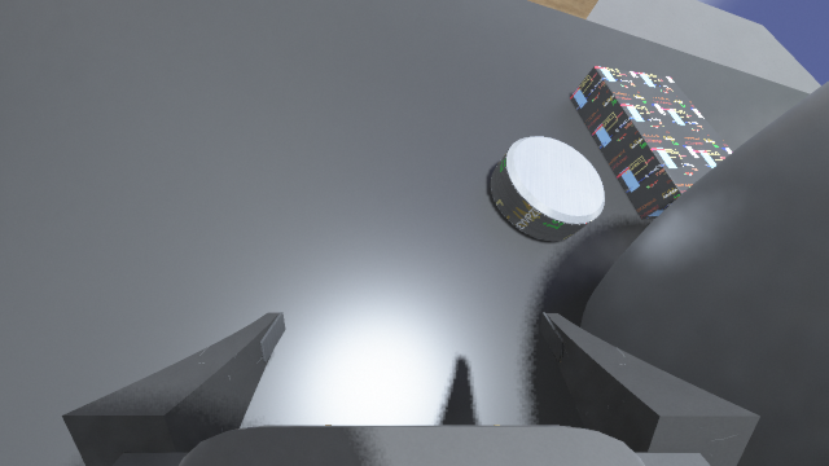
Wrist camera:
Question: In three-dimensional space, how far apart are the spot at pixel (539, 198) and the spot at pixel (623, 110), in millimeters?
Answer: About 169 mm

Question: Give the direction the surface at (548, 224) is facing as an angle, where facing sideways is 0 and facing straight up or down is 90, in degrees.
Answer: About 1°

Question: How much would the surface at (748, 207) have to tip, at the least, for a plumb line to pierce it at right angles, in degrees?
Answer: About 86°

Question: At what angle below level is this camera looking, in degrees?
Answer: About 57°

